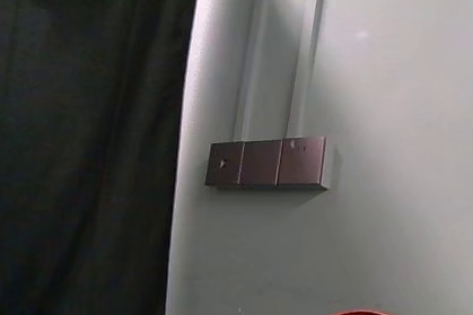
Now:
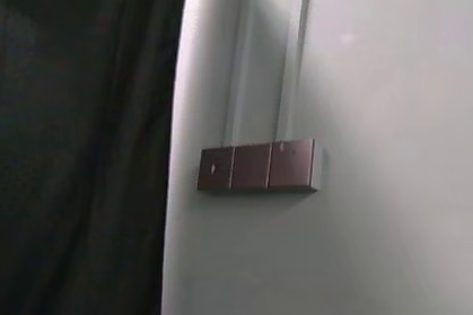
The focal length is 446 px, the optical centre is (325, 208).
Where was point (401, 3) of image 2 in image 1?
[419, 1]
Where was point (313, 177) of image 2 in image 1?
[323, 176]
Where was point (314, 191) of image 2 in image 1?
[324, 189]
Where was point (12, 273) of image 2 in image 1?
[17, 264]
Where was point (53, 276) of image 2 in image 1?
[58, 268]
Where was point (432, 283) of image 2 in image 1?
[442, 289]
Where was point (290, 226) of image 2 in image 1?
[298, 225]
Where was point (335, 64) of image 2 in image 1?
[349, 61]
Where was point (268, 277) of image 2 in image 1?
[274, 276]
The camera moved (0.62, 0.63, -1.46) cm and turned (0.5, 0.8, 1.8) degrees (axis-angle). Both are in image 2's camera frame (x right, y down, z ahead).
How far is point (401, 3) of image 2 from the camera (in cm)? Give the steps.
In image 1: (419, 1)
Lens distortion: small
Corrected for the turn = (419, 1) rotated by (-0.5, -0.8, -1.8) degrees = (406, 4)
Parallax in x = 406 − 401 = 5 px, too small to triangulate
Depth ≈ 79.0 cm
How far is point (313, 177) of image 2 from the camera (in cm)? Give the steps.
In image 1: (323, 176)
Lens distortion: small
Corrected for the turn = (323, 176) rotated by (-0.5, -0.8, -1.8) degrees = (316, 180)
Parallax in x = 316 − 313 = 3 px, too small to triangulate
Depth ≈ 78.8 cm
